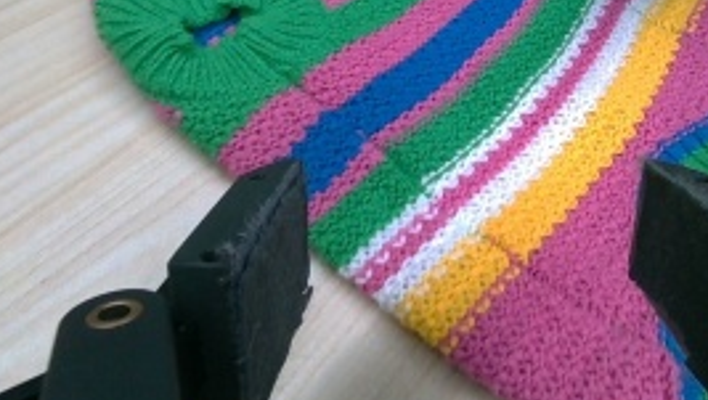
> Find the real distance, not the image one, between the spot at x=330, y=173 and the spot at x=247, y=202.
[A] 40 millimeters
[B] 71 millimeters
[B] 71 millimeters
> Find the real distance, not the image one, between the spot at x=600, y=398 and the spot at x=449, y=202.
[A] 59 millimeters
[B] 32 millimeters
[A] 59 millimeters
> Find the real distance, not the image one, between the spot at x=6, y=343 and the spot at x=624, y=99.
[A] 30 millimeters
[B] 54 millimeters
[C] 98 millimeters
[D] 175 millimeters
[D] 175 millimeters
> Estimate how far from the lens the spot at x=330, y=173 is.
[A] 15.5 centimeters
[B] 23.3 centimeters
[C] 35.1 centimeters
[A] 15.5 centimeters
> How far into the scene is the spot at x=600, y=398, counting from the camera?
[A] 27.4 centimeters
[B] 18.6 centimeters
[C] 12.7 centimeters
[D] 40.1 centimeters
[C] 12.7 centimeters
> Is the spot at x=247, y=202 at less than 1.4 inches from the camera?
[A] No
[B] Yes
[A] No
